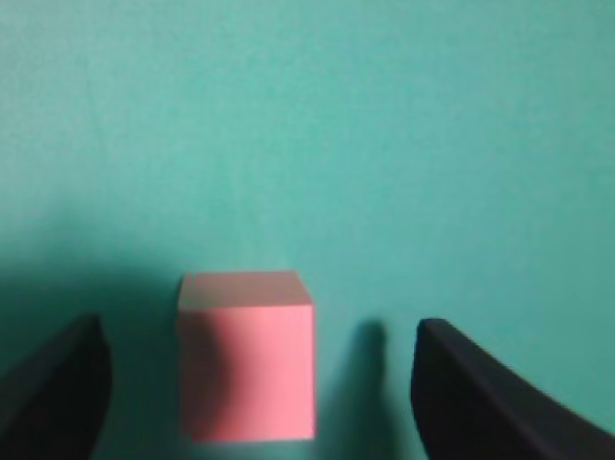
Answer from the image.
Would the cube at column 245, row 354 go between two walls 5.4 cm apart? -> Yes.
From the camera, how far is the cube at column 245, row 354 (centimetres)? -> About 11.9 cm.
